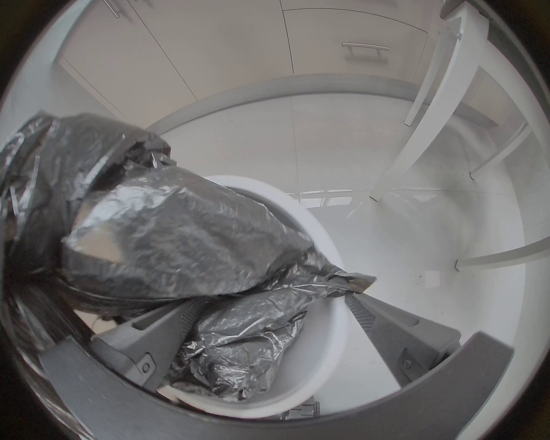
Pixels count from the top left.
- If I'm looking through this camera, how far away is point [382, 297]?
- Approx. 27.2 cm.
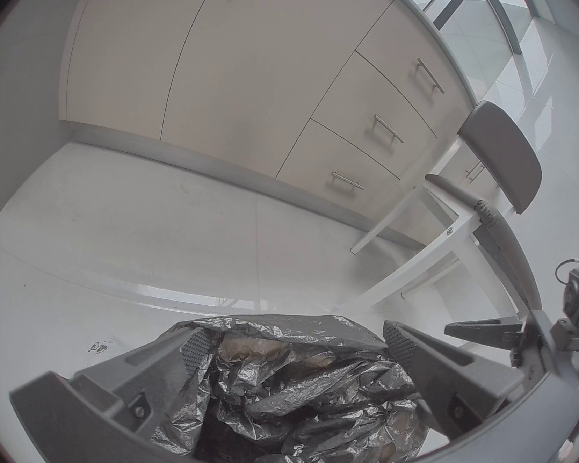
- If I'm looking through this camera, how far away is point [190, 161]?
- Approx. 55.5 cm.
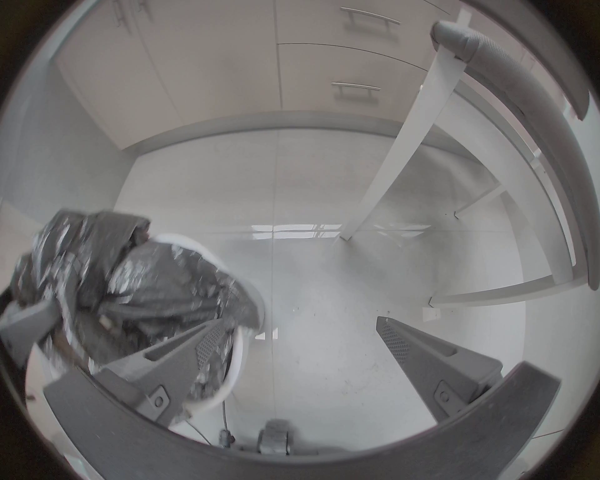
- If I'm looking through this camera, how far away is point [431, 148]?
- Approx. 58.5 cm.
